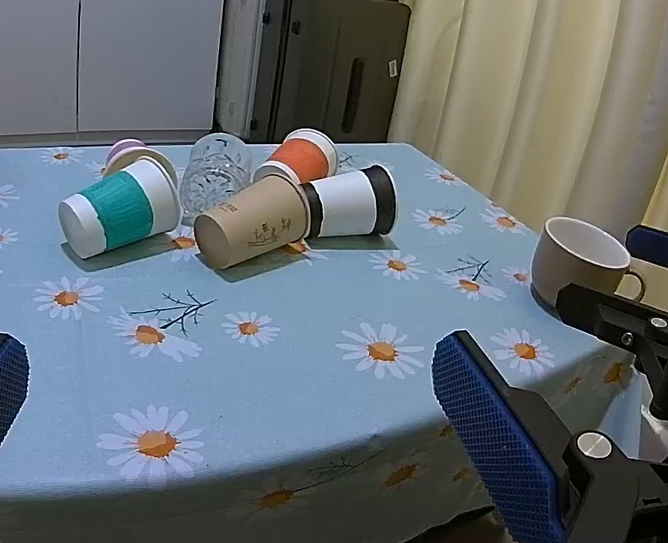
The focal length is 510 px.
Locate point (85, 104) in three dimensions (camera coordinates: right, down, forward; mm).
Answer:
(-847, -567, 1531)

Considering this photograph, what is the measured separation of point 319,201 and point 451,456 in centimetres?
26.3

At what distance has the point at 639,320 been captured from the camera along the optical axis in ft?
0.566

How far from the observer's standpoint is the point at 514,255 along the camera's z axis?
1.867ft

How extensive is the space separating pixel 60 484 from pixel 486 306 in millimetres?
382

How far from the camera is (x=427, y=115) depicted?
1430mm

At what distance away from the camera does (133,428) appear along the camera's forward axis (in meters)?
0.278

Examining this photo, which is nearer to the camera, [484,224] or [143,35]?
[484,224]

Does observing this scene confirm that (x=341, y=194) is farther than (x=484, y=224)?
No

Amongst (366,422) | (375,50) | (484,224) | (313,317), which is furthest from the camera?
(375,50)

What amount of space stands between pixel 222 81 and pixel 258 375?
1.599 m

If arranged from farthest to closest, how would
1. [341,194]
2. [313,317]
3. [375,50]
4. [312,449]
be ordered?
[375,50] > [341,194] > [313,317] > [312,449]

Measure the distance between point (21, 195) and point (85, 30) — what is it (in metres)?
1.256

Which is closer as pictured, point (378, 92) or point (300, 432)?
point (300, 432)

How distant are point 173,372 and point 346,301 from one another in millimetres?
167

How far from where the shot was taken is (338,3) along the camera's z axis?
1.246 metres

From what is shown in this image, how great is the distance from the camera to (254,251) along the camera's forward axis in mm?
437

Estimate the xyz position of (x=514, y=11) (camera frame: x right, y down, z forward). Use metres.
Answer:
(0.481, -0.616, 1.102)

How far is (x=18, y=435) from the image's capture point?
244 mm

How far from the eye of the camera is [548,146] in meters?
1.112

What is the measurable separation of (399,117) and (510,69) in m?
0.423

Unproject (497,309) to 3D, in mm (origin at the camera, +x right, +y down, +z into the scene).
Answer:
(157, 39, 469)

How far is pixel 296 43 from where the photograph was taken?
130.6cm
